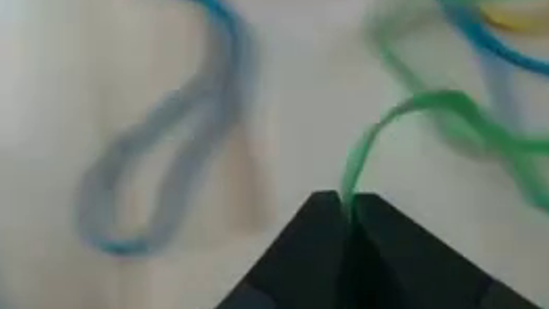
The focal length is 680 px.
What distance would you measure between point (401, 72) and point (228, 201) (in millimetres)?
60

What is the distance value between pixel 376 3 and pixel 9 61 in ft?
0.43

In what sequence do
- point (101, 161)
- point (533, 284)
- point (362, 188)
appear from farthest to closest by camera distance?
point (101, 161), point (362, 188), point (533, 284)

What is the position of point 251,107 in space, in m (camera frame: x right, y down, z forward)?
(-0.007, -0.014, 0.197)

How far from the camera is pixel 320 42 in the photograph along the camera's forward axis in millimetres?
195

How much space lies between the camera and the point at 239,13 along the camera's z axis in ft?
0.68

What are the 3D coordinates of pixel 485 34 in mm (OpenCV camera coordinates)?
(56, -32, 177)

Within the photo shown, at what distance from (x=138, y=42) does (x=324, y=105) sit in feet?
0.23

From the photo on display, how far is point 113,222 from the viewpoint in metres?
0.20

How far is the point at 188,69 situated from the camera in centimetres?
20.9

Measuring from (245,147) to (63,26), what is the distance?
0.09m

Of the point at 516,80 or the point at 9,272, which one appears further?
the point at 9,272

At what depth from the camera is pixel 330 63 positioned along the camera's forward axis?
191mm

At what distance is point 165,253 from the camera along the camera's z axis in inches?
7.62

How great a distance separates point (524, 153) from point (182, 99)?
0.10 m

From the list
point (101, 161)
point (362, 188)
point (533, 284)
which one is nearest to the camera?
point (533, 284)

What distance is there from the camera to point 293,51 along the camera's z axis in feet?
0.65

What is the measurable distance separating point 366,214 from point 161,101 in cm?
12.4

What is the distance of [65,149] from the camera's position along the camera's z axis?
21.7 centimetres

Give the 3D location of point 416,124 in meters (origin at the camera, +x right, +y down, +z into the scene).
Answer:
(0.037, -0.008, 0.177)

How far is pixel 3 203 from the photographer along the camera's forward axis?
0.22m

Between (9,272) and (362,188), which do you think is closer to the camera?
(362,188)
